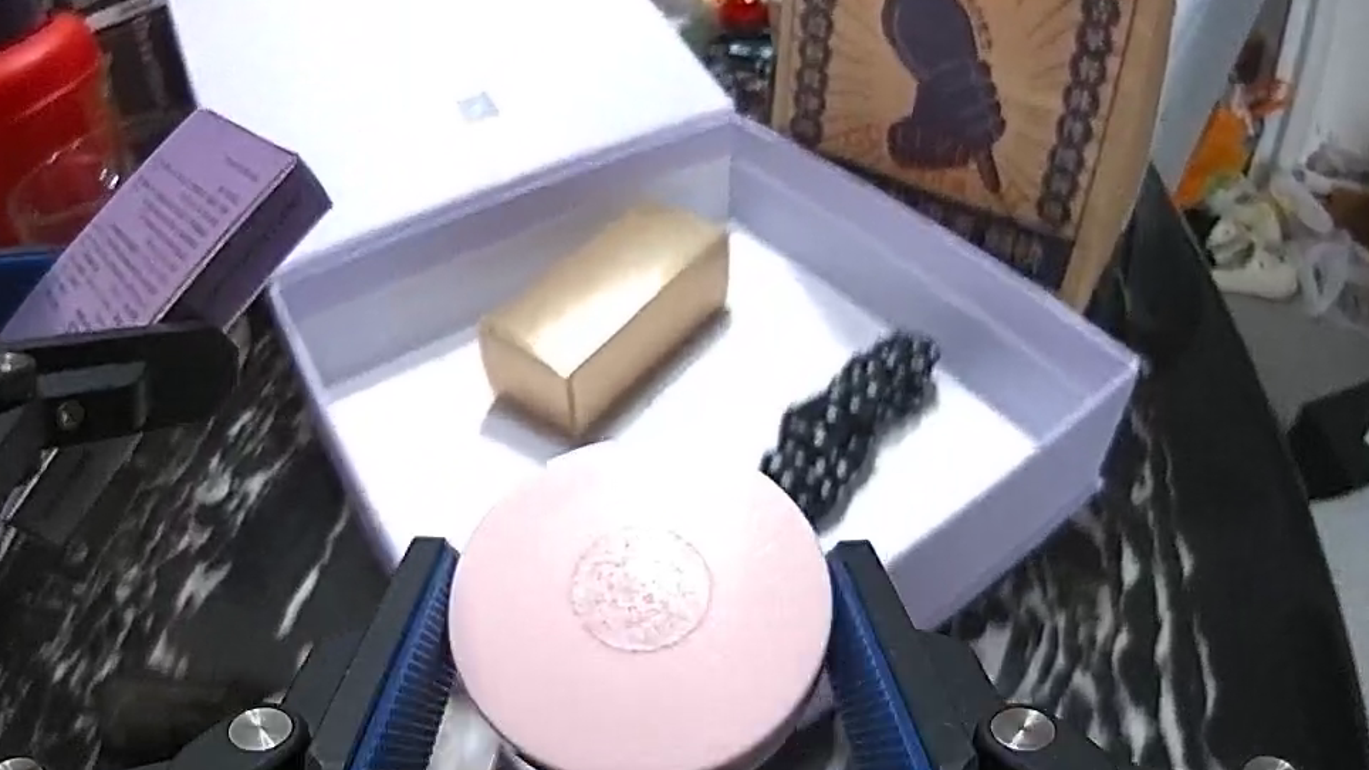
The distance from the camera to the round pink compact is 105 millimeters.
The longest side of the gold carton at pixel (608, 314) is approximately 108 millimeters.
The distance of the round pink compact at pixel (641, 610) from the gold carton at pixel (608, 314) is about 211 millimeters.
The real-world width of the gold carton at pixel (608, 314) is close to 54 millimeters.
